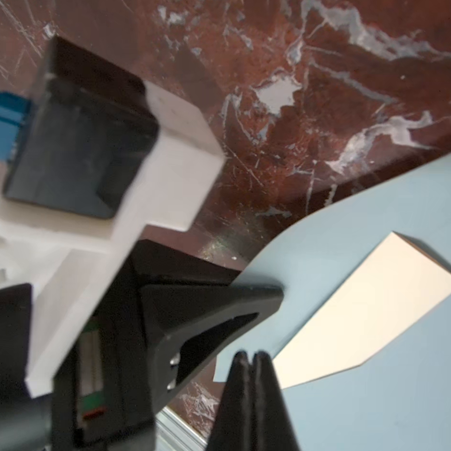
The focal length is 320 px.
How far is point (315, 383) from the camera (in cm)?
19.2
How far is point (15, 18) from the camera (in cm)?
23.2
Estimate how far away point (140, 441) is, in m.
0.097
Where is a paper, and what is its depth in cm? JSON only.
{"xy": [399, 284], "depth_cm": 14.1}
